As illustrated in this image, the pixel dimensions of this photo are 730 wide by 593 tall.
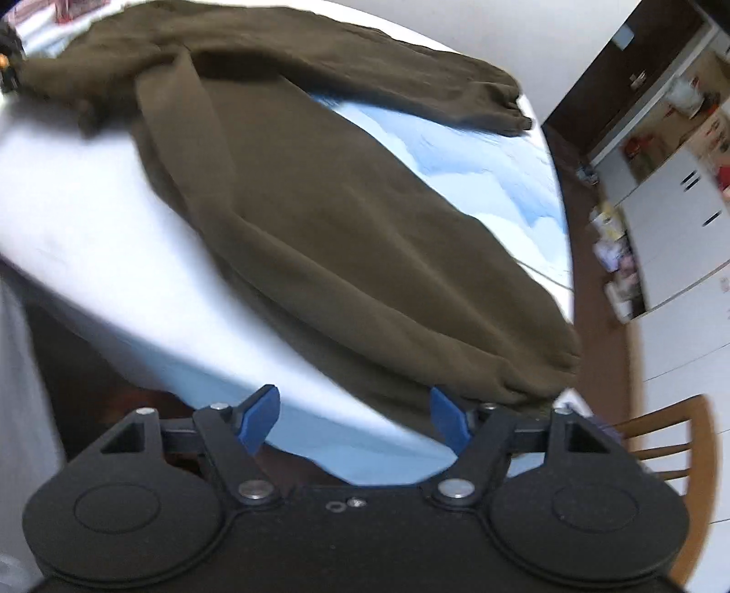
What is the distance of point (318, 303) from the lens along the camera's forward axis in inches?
7.03

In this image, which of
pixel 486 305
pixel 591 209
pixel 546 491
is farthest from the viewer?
pixel 591 209

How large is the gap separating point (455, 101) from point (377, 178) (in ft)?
0.75

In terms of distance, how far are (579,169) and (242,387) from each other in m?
2.92

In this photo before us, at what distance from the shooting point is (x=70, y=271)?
160 mm

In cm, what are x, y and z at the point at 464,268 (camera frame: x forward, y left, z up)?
(23.4, -7.6, 3.3)

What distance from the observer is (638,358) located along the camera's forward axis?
1366 mm

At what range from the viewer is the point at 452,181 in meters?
0.30

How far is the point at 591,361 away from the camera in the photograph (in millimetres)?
1314

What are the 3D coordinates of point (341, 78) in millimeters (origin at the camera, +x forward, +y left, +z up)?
(296, 17, 249)

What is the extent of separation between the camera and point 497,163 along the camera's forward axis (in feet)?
1.13

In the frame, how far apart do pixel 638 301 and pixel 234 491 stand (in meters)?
2.21

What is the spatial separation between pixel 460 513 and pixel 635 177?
2.79 metres

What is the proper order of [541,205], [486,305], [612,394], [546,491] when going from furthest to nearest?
1. [612,394]
2. [541,205]
3. [486,305]
4. [546,491]

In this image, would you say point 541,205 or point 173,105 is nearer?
point 173,105

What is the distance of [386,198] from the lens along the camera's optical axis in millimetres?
247

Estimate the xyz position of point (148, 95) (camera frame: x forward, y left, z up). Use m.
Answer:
(0.180, 0.159, 0.166)

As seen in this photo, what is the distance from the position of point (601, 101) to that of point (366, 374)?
9.984 ft

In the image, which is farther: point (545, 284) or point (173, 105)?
point (545, 284)

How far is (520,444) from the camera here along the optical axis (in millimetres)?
83

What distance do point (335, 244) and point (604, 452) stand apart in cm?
19.0

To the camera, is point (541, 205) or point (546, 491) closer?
point (546, 491)

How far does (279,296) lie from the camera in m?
0.18
